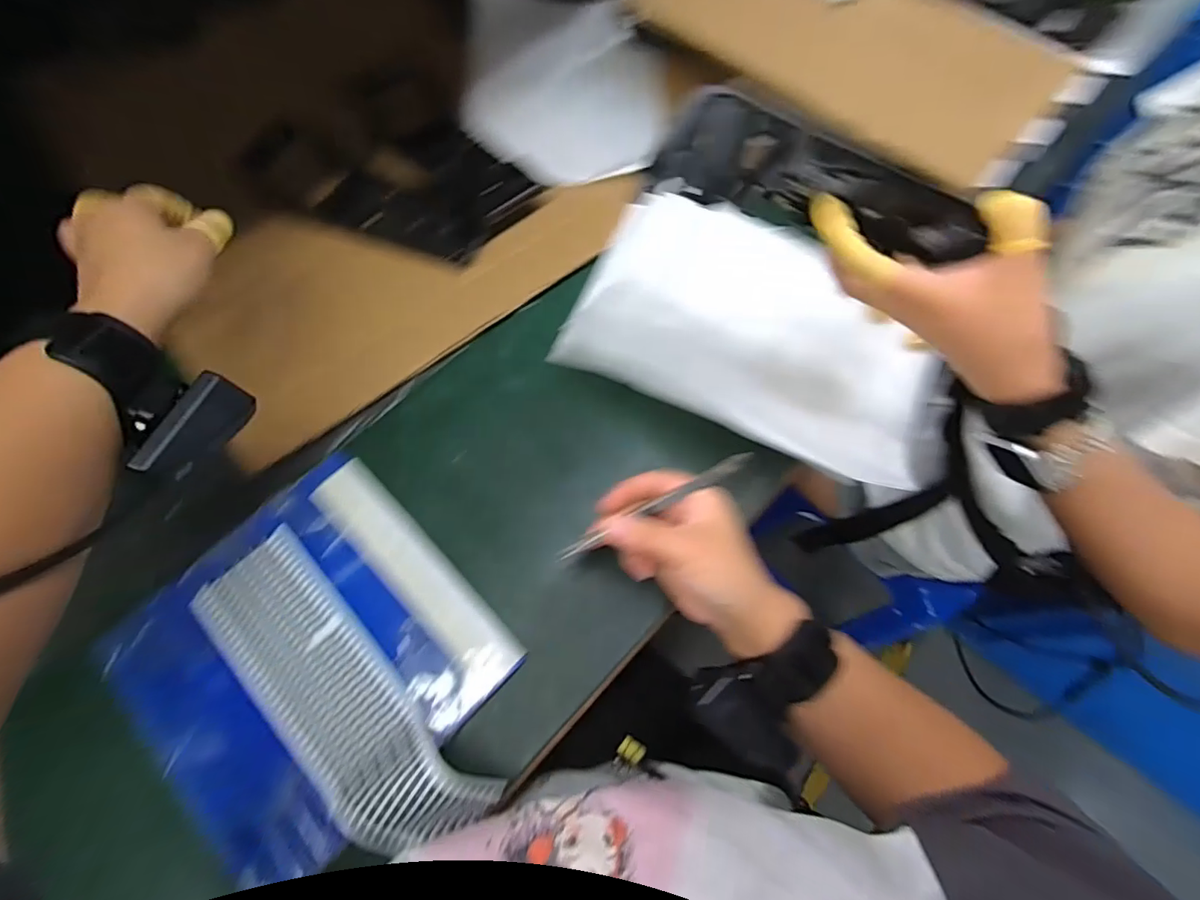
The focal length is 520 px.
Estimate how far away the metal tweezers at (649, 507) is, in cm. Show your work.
Opposite edges: (561, 558), (754, 454)
Actual span across the line of sight ≈ 14.0 cm
Apparent span = √((754 − 561)² + (558 − 454)²) = 219 px
Depth = focal length × actual span ÷ apparent span = 520 × 14.0 ÷ 219 = 33.2 cm
